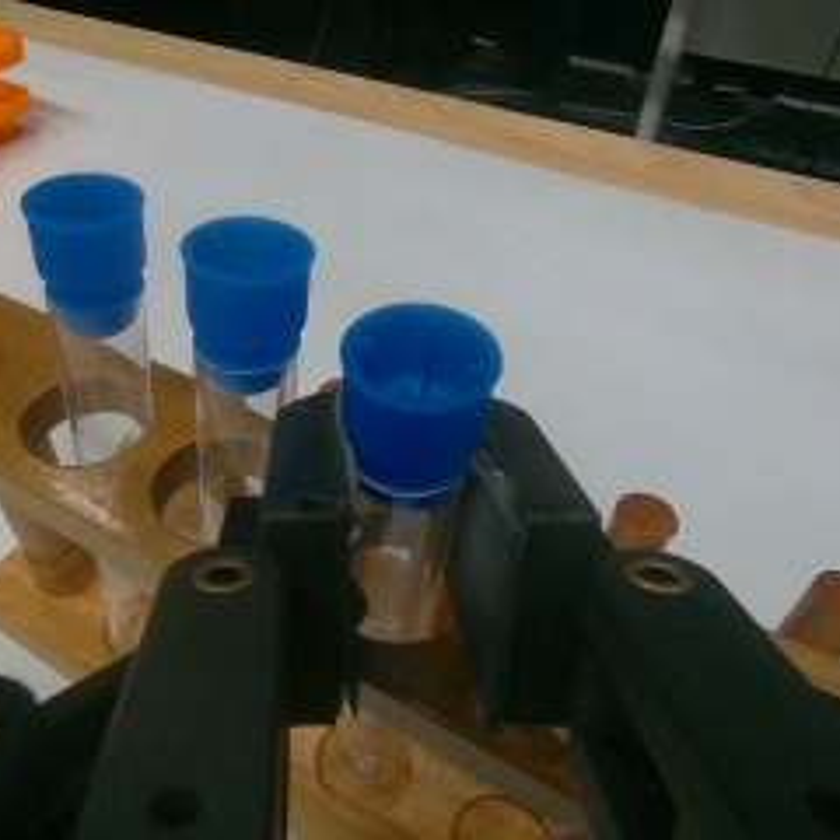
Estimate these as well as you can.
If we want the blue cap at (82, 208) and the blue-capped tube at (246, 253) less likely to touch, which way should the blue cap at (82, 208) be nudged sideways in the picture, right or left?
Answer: left
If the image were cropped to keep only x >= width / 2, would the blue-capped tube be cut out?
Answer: yes
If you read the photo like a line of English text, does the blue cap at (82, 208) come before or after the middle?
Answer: before
